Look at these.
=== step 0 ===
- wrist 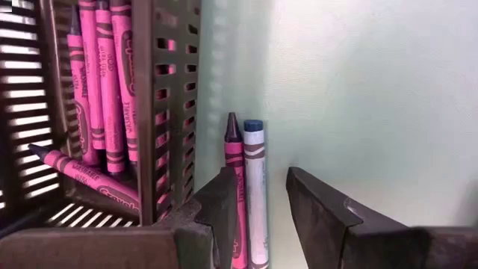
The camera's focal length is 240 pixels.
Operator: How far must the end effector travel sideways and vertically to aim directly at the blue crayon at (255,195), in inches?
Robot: 0.1 left / 0.2 down
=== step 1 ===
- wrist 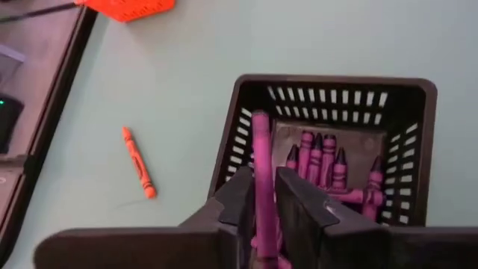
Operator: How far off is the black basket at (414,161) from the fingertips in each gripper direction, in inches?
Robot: 3.2 right / 0.0 up / 0.7 forward
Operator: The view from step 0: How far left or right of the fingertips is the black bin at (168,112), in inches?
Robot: 1.4 left
